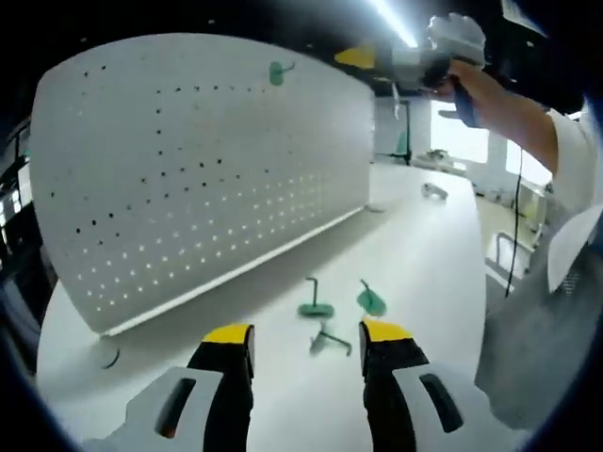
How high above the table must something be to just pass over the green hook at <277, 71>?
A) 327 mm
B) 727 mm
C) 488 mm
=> A
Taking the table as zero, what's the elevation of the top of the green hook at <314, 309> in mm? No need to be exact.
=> 18 mm.
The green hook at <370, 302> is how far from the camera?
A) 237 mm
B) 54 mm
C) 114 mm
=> A
